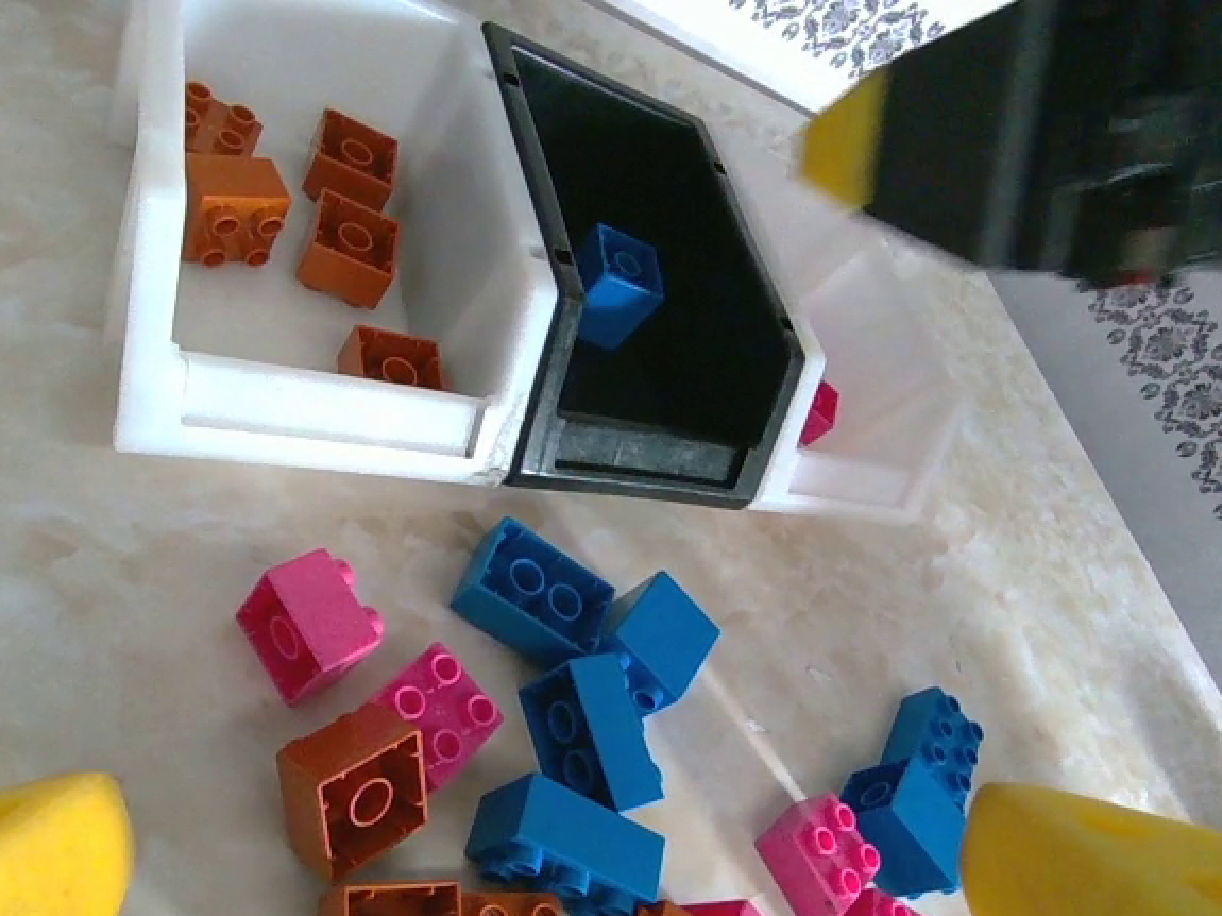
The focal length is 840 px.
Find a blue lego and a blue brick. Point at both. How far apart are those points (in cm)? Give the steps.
Blue lego: at (540, 838), depth ~ 22.5 cm
Blue brick: at (521, 594), depth ~ 27.4 cm
Difference in the image plane ~ 6.2 cm
Depth difference = 27.4 - 22.5 = 4.9 cm
Total distance = sqrt(difference in the image plane**2 + depth difference**2) = sqrt(6.2**2 + 4.9**2) = 7.9 cm
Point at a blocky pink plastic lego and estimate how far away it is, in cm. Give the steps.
Location: (304, 621)
Opposite edges: (277, 565), (341, 675)
Size in the image = sqrt((341 - 277)**2 + (675 - 565)**2) = 127 px
True size ~ 3.4 cm
Depth = focal length * true size / size in the image = 840 * 3.4 / 127 = 22.5 cm
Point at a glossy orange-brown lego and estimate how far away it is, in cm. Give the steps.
Location: (351, 781)
Opposite edges: (286, 824), (420, 759)
Size in the image = sqrt((420 - 286)**2 + (824 - 759)**2) = 149 px
True size ~ 3.7 cm
Depth = focal length * true size / size in the image = 840 * 3.7 / 149 = 20.9 cm
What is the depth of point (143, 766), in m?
0.21
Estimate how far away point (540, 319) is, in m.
0.27
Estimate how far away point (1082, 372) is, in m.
0.76
